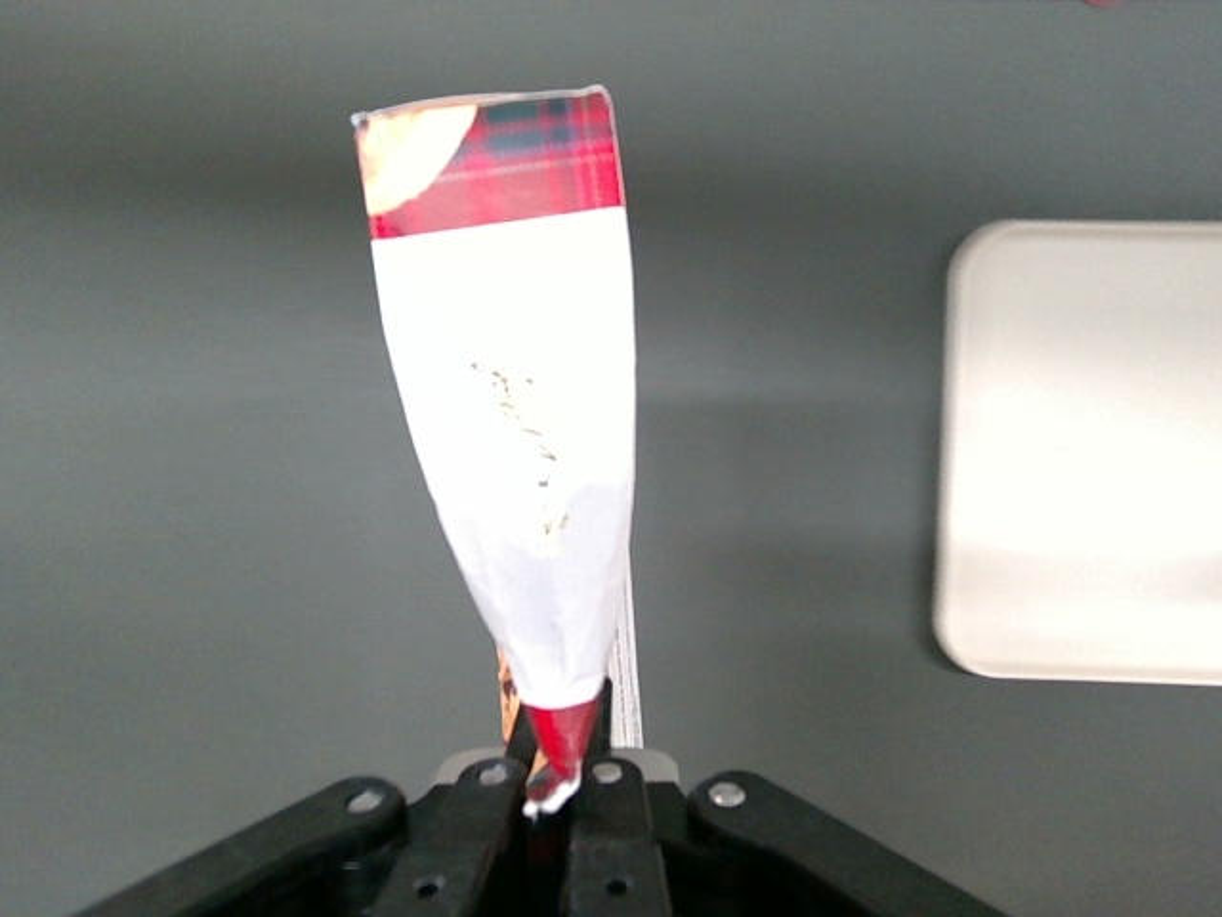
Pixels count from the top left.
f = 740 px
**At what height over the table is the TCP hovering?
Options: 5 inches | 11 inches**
11 inches

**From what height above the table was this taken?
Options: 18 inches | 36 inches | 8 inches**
18 inches

